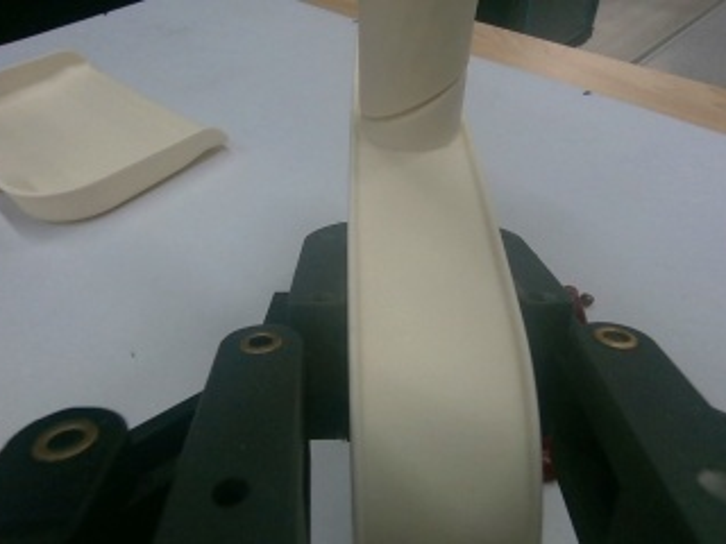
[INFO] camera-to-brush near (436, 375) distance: 6.8 centimeters
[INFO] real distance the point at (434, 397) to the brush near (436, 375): 0.3 centimeters
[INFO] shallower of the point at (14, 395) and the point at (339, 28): the point at (14, 395)
